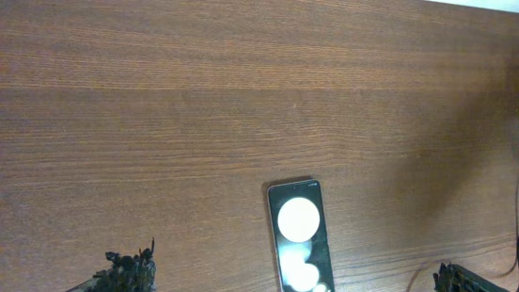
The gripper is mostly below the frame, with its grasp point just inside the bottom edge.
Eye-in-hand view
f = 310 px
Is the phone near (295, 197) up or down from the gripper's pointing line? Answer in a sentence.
To aim directly at the phone near (295, 197), the end effector must shift, in its own frame, down.

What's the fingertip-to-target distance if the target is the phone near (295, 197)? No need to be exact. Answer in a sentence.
The straight-line distance between the gripper tips and the phone is 30 cm.

